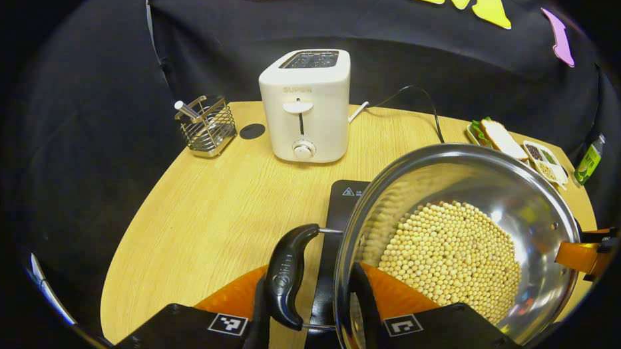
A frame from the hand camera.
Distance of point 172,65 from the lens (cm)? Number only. 45.1
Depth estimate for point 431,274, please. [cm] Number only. 14.5
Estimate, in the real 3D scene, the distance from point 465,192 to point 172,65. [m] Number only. 0.750
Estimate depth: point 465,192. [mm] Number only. 187
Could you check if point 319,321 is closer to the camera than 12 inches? Yes.
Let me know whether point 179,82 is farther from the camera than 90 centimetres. No.
